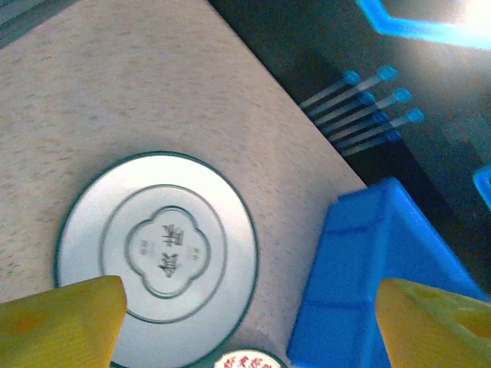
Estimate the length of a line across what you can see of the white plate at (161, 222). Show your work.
Physical span ≈ 17.3 cm
Opposite edges: (100, 176), (223, 341)
Span in the image = √((223 - 100)² + (341 - 176)²) = 206 px
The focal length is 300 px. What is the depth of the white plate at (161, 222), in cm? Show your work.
Distance = focal length × physical span / span in the image = 300 × 17.3 / 206 = 25.2 cm
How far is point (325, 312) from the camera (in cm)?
30.9
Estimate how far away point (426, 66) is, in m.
0.344
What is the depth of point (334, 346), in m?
0.276
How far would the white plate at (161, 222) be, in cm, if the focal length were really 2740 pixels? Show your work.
Distance = focal length × physical span / span in the image = 2740 × 17.3 / 206 = 230.1 cm
